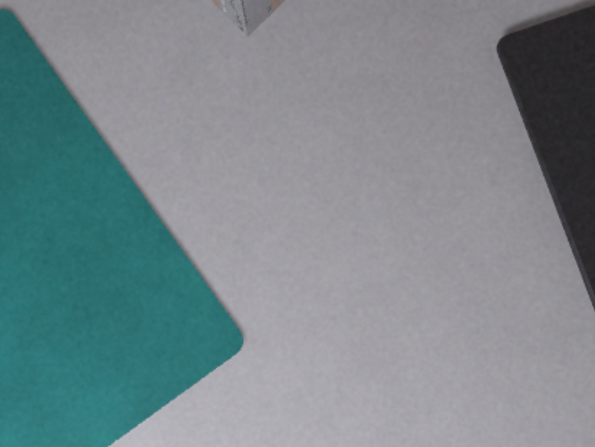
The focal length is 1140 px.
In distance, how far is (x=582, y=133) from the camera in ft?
3.081

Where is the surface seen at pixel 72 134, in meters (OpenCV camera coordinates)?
(-0.190, -0.075, 0.955)

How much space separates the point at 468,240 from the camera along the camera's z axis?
0.941 m

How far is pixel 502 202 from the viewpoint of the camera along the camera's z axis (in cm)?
94.4

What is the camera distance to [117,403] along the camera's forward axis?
92.4cm

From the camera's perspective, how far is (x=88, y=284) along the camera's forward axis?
0.938 meters

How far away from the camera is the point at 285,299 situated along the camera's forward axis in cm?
93.6

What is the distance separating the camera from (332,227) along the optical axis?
0.944 metres

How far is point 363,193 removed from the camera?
94.7cm

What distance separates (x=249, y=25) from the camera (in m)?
0.945
